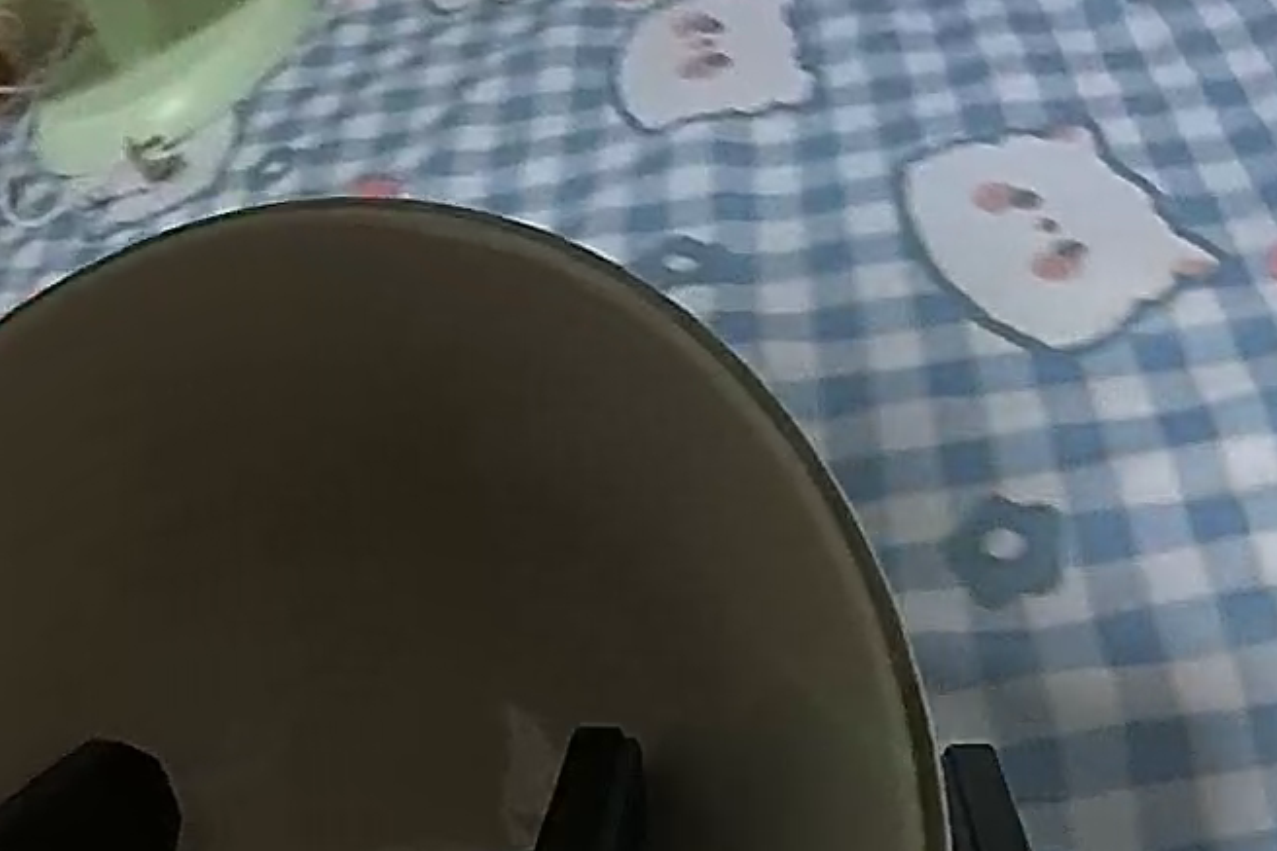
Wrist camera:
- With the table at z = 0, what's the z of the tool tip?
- I'd estimate 4.7 in.
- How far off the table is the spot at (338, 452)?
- Its height is 6.1 in.
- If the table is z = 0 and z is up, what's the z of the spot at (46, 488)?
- It's 6.4 in up.
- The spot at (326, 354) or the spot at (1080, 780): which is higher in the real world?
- It's the spot at (326, 354).
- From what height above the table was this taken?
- It's 9.5 in up.
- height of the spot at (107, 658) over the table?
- Its height is 5.6 in.
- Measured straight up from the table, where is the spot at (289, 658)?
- Its height is 5.2 in.
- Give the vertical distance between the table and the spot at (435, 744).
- Its height is 4.8 in.
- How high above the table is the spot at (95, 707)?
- Its height is 5.5 in.
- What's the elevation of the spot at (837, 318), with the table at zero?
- It's 0.0 in up.
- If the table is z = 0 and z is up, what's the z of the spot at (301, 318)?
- It's 6.7 in up.
